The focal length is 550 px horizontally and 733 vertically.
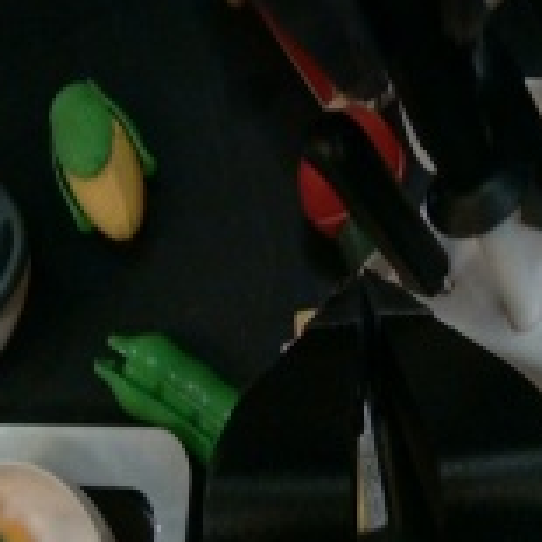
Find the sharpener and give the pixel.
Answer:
(337, 89)

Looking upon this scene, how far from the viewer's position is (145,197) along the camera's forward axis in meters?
0.342

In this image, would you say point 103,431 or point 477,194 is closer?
point 477,194

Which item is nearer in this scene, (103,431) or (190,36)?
(103,431)

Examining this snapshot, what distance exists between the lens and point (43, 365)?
32.5 centimetres

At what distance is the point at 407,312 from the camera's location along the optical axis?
0.116 metres

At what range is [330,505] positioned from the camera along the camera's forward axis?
0.232ft

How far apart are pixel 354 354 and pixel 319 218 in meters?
0.180

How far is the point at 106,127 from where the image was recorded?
32.2cm

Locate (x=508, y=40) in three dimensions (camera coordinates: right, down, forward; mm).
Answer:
(143, -105, 314)

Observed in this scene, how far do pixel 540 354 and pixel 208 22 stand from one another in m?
0.295

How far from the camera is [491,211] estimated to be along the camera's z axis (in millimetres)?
131

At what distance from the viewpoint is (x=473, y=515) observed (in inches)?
2.69

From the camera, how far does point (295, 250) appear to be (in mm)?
308

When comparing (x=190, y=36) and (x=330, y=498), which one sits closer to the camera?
(x=330, y=498)

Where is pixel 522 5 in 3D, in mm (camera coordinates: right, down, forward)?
(155, -123, 319)

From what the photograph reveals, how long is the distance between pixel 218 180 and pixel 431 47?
231 mm

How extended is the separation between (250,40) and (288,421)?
0.309m
